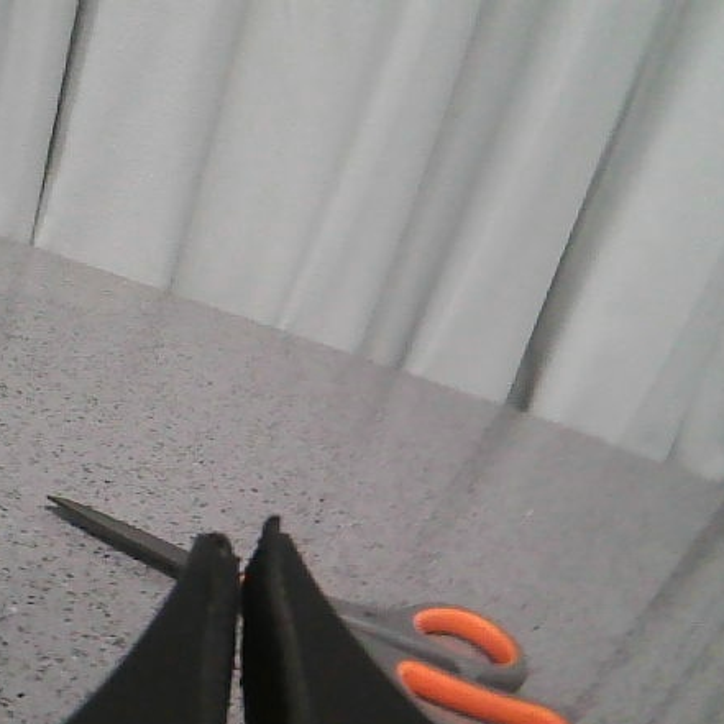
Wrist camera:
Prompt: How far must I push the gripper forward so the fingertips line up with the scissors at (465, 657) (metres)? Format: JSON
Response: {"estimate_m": 0.135}

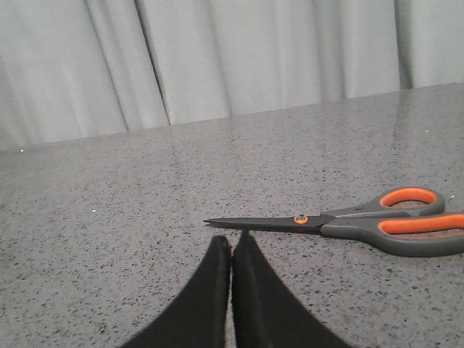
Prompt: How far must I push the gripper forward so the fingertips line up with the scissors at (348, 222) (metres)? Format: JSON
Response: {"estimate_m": 0.128}

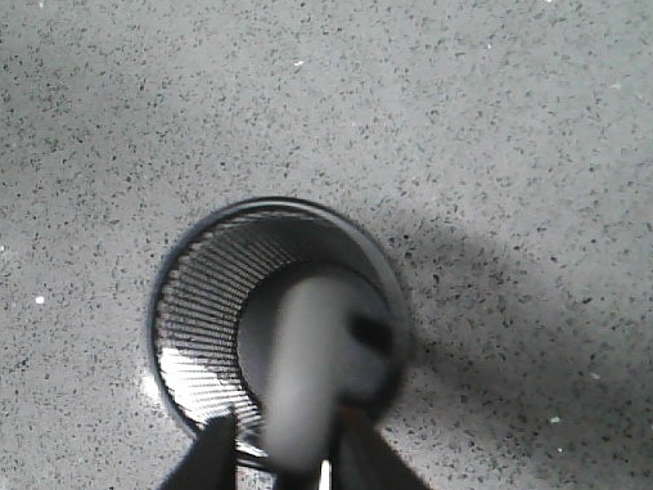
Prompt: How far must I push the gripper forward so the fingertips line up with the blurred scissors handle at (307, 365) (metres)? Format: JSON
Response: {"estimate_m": 0.007}

